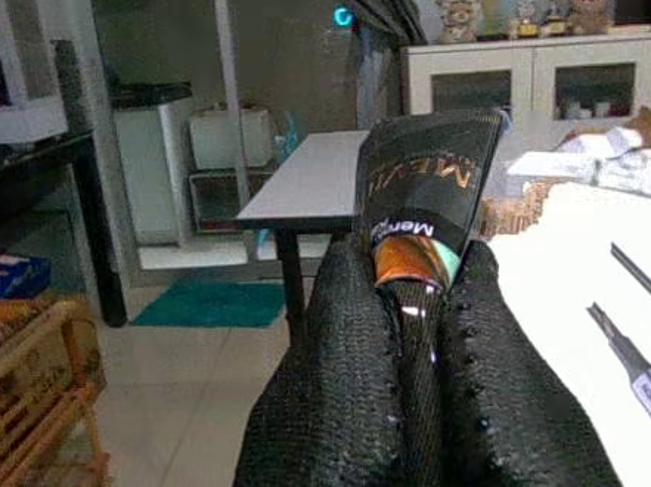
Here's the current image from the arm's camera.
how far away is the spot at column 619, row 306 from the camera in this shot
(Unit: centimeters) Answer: 13 cm
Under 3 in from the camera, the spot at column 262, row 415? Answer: yes
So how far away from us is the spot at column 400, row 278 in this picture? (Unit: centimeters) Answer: 8 cm
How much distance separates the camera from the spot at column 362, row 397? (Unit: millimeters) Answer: 62 mm
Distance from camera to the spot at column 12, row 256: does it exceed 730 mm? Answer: yes
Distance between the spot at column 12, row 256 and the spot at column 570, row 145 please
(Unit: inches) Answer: 49 in
